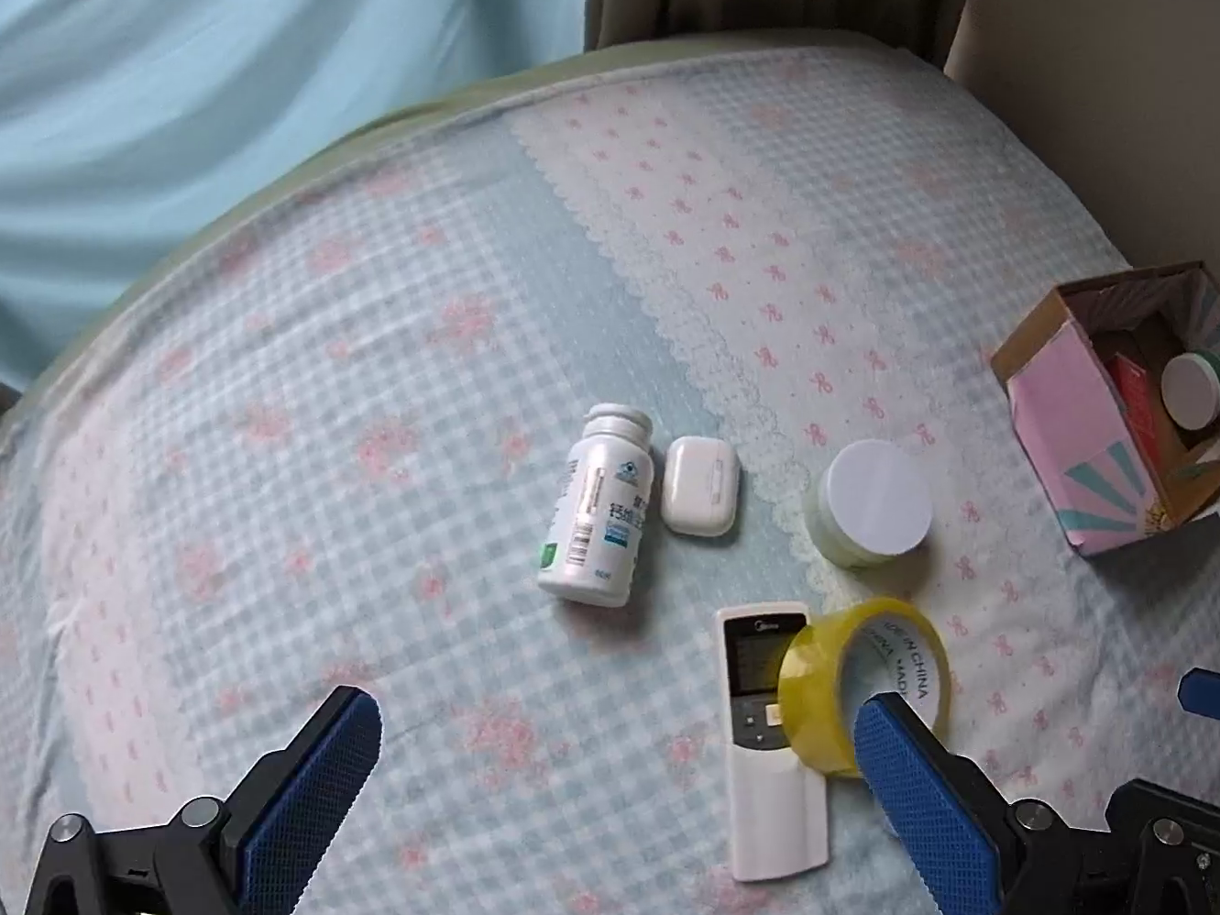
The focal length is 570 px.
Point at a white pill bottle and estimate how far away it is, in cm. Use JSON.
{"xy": [586, 562], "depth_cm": 28.1}
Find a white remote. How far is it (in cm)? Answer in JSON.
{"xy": [774, 798], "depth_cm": 27.2}
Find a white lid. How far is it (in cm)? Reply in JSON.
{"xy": [876, 496], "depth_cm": 29.3}
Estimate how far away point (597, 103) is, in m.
0.430
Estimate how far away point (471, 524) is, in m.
0.331
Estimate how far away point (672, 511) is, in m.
0.319
